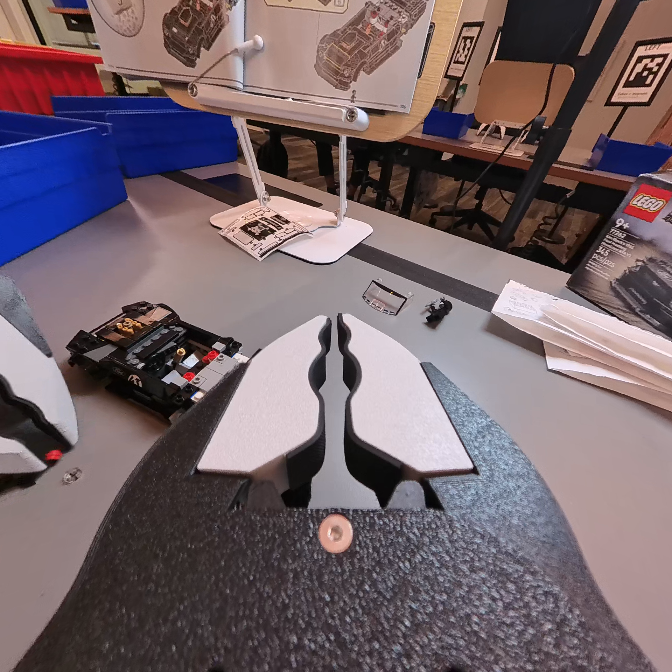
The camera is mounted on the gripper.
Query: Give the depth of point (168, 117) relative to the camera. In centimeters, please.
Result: 54.0
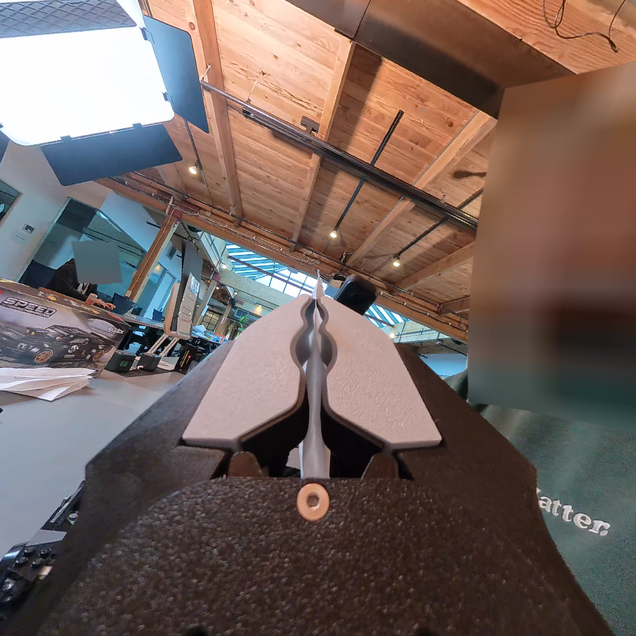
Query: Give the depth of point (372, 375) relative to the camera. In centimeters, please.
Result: 8.2
